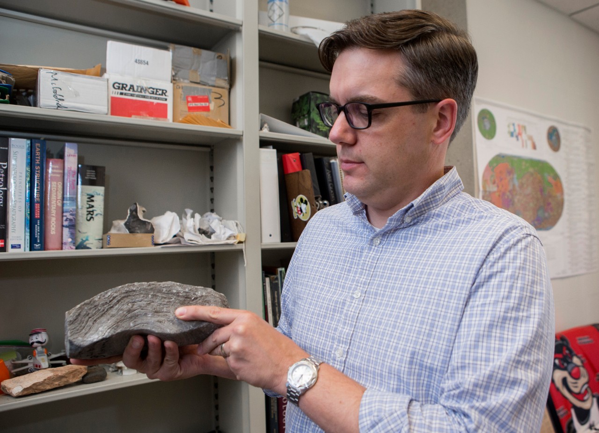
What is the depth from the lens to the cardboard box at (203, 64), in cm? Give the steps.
Edges: (171, 62), (230, 70)
Actual size across the line of sight ≈ 23.3 cm
Size in the image = √((230 - 171)² + (70 - 62)²) = 60 px
Focal length ≈ 410 px
Distance from the camera = focal length · actual size / size in the image = 410 · 23.3 / 60 = 159.2 cm
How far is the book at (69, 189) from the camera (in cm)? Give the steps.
Edges: (70, 142), (69, 249)
Actual size across the line of sight ≈ 35.2 cm
Size in the image = √((70 - 69)² + (249 - 142)²) = 107 px
Distance from the camera = focal length · actual size / size in the image = 410 · 35.2 / 107 = 134.9 cm
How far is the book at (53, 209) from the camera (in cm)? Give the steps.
Edges: (54, 158), (52, 250)
Actual size across the line of sight ≈ 29.9 cm
Size in the image = √((54 - 52)² + (250 - 158)²) = 92 px
Distance from the camera = focal length · actual size / size in the image = 410 · 29.9 / 92 = 133.2 cm
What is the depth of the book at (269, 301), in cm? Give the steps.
Edges: (266, 276), (269, 324)
Actual size across the line of sight ≈ 20.0 cm
Size in the image = √((269 - 266)² + (324 - 276)²) = 48 px
Distance from the camera = focal length · actual size / size in the image = 410 · 20.0 / 48 = 170.8 cm
